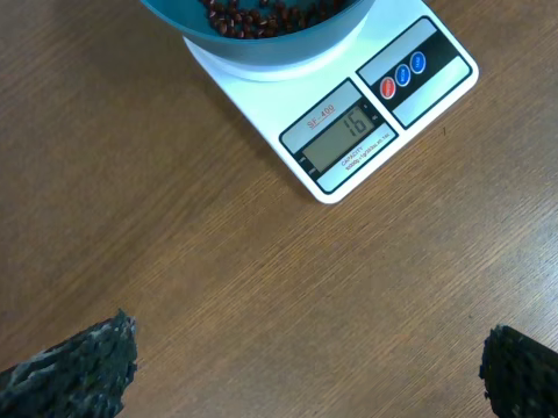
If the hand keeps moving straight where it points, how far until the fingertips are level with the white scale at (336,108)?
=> Close to 20.4 cm.
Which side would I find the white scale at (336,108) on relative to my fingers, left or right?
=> I'm going with right.
